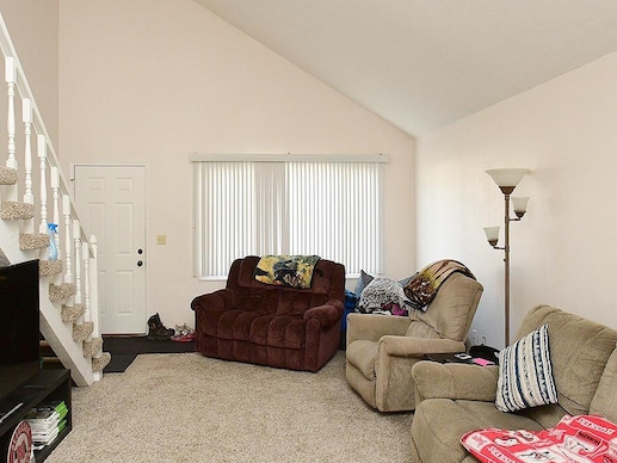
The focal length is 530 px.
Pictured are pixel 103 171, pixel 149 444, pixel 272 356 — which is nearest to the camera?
pixel 149 444

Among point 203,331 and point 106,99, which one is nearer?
point 203,331

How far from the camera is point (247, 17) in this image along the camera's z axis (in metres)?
5.38

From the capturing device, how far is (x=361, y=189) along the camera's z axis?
6232mm

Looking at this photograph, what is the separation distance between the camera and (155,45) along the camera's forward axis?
6.05 metres

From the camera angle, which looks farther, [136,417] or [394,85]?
[394,85]

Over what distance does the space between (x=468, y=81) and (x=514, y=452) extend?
2.71m

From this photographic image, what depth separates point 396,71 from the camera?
4338 millimetres

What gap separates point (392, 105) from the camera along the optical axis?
539 centimetres

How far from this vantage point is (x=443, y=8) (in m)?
3.01

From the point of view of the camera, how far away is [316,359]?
4517 millimetres

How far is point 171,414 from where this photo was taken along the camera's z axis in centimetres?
356

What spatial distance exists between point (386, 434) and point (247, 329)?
72.6 inches

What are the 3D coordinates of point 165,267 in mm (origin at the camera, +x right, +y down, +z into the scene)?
(-1648, 419, 6068)

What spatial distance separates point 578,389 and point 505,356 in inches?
18.4

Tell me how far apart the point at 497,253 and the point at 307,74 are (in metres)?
3.26

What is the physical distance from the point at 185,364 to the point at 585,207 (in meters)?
3.49

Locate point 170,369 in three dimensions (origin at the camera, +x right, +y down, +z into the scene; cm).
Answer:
(-122, 121, 465)

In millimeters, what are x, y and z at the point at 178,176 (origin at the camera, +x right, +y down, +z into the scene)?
(-1490, -635, 6047)

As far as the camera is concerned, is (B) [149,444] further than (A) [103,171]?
No

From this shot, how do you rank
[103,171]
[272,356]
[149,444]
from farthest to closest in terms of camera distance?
[103,171] → [272,356] → [149,444]

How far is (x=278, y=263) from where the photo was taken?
532 cm

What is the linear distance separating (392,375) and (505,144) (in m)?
1.82
